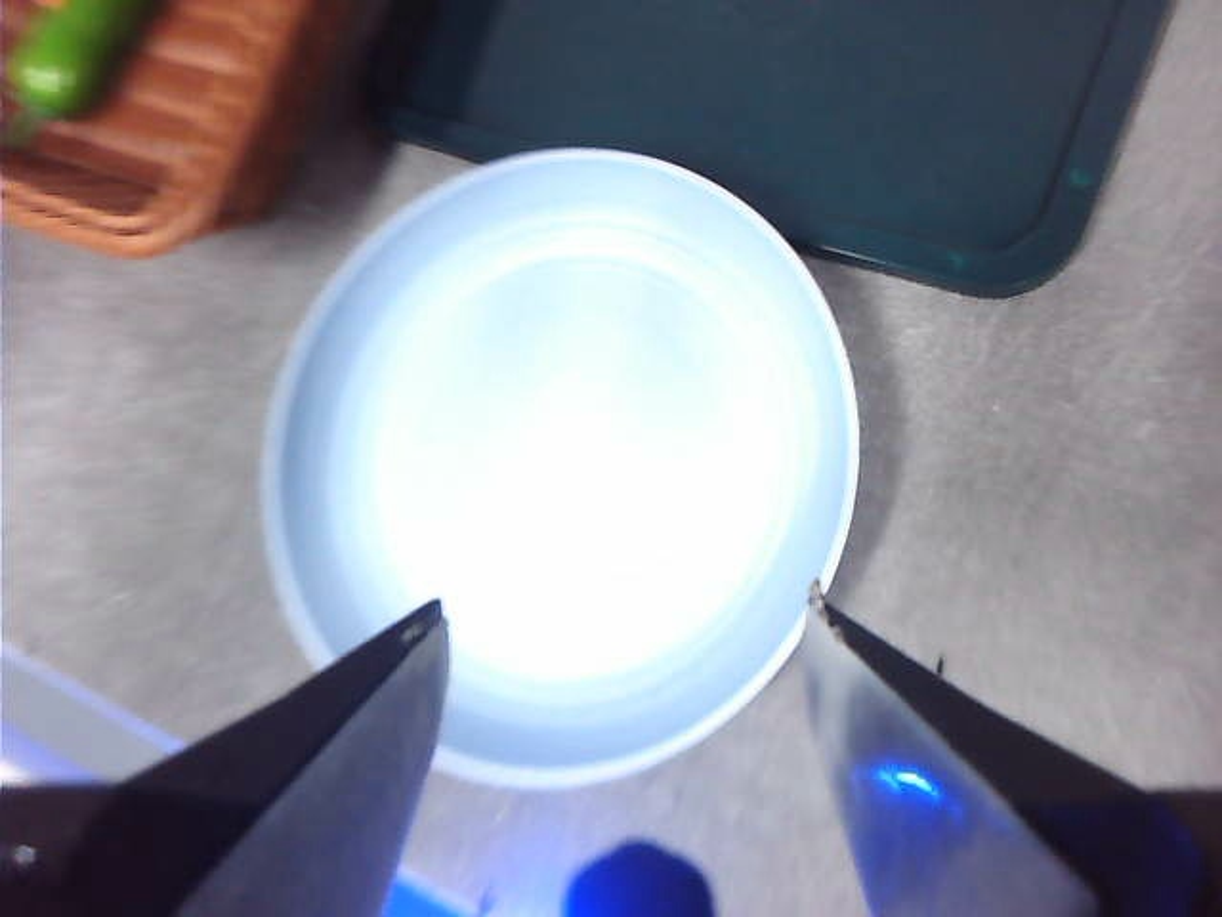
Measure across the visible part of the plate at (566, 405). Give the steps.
Physical size ~ 20.5 cm
Edge pixels: (337, 275), (792, 649)
Apparent size = sqrt((792 - 337)**2 + (649 - 275)**2) = 589 px
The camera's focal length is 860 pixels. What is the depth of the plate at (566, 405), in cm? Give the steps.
Distance = focal length * physical size / apparent size = 860 * 20.5 / 589 = 29.9 cm
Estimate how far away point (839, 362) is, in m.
0.248
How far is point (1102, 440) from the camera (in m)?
0.251
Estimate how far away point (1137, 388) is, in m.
0.251
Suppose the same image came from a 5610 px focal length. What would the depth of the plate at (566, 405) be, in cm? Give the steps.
Distance = focal length * physical size / apparent size = 5610 * 20.5 / 589 = 195.3 cm
